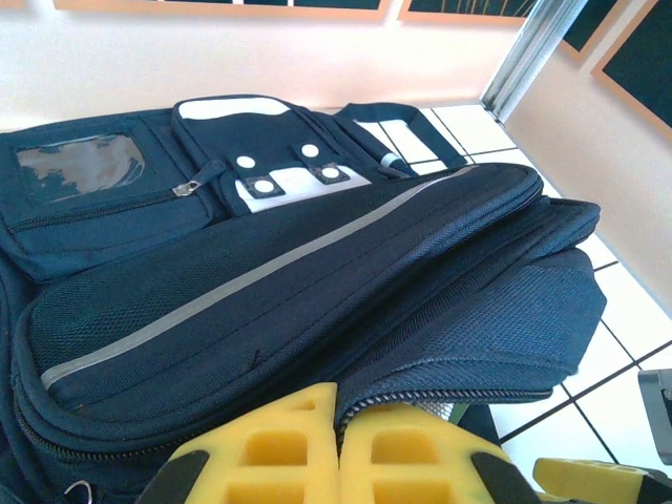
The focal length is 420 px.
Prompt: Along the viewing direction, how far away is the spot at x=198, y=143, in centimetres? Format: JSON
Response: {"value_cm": 34.1}

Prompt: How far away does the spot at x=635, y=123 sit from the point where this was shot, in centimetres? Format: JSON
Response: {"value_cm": 52.3}

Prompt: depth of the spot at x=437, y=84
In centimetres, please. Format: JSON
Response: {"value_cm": 60.7}

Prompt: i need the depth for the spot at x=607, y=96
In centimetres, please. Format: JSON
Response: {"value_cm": 54.6}

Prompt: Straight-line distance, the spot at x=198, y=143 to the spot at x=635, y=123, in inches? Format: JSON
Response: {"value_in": 21.0}

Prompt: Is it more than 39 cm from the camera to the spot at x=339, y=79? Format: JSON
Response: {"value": true}

